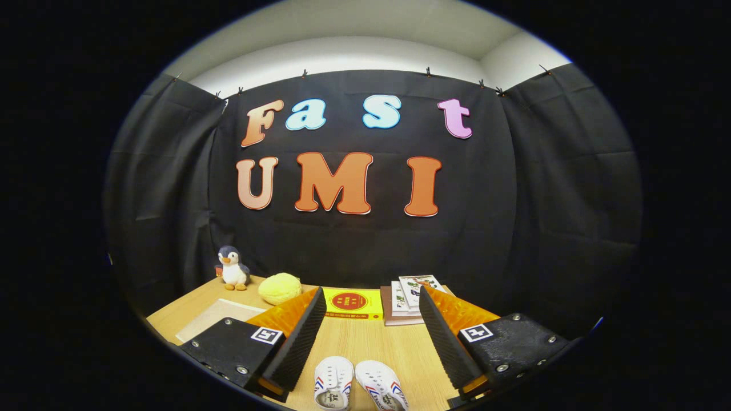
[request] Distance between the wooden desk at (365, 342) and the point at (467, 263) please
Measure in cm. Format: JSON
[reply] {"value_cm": 68.0}
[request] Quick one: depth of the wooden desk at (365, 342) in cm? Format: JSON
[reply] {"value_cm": 43.2}
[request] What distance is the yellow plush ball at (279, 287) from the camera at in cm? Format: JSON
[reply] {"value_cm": 57.4}
